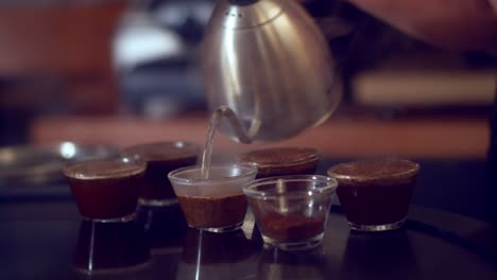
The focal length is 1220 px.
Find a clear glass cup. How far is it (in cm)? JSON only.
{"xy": [291, 209], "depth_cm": 117.4}
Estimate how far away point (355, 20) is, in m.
1.36
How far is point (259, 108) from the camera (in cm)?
127.6
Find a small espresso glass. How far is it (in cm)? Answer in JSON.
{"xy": [375, 192], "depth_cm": 119.1}
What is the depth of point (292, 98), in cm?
126.7
